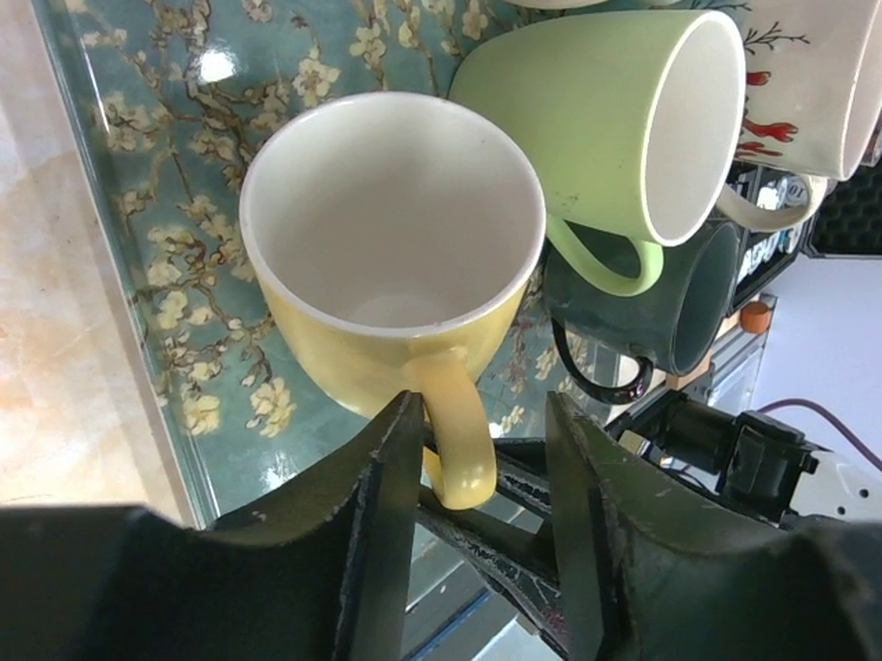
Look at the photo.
Q1. After a 90-degree counterclockwise rotation of the image, is the yellow mug at (390, 200) positioned above or below the green mug at (609, 88)?
A1. below

Q2. Suppose the green mug at (609, 88) and the yellow mug at (390, 200) trade spots. Would the green mug at (609, 88) then be the one farther left in the image?
A2. yes

Q3. If a banner gradually covered the image from the top down, which of the yellow mug at (390, 200) or the green mug at (609, 88) would be hidden first?
A3. the green mug

